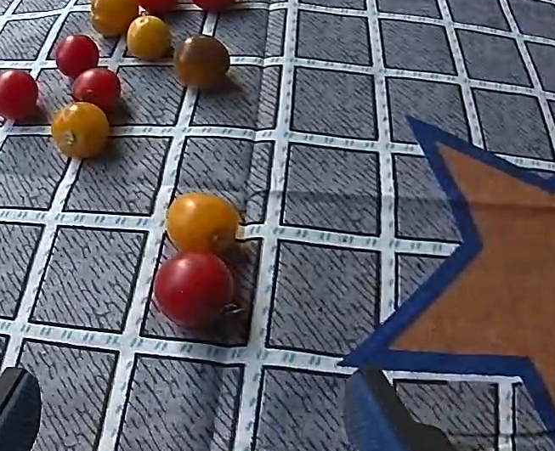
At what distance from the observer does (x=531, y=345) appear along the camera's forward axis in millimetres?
153

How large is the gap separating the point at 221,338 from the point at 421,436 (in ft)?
0.258

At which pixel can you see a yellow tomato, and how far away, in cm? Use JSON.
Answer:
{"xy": [201, 222], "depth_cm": 15.5}

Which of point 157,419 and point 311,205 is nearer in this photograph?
point 157,419

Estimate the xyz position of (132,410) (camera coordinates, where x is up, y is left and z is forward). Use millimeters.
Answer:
(-53, 40, 139)

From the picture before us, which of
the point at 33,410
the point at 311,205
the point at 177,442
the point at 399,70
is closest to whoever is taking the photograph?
the point at 33,410

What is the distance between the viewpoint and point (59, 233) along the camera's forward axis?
17.2 centimetres

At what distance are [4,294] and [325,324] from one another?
0.107 metres

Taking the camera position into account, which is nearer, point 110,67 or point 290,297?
point 290,297

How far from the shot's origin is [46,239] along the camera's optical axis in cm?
17.0

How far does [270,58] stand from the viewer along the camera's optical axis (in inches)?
8.60

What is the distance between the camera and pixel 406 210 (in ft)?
0.585

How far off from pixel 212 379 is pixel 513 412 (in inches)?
3.65

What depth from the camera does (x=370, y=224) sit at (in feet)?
0.579

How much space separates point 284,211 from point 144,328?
60 millimetres

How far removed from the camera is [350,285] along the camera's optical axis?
16.4 centimetres

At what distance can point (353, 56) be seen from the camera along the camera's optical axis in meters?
0.222

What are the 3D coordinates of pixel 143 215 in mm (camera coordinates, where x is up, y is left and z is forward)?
(4, 46, 175)

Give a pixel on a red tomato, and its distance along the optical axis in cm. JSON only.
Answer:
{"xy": [193, 287], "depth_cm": 14.2}
